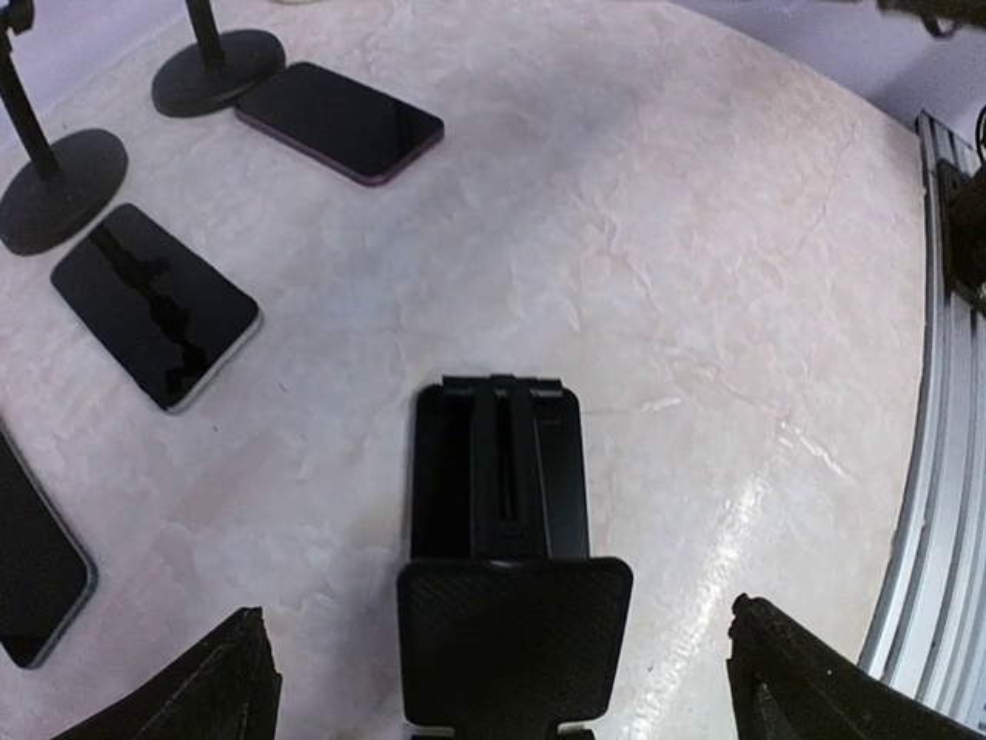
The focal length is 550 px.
Answer true or false: in the wrist camera view, the gripper is to the left of the black phone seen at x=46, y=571.

false

If I push the black phone from its left side, will it move toward the centre or away from the centre of the photo?

toward the centre

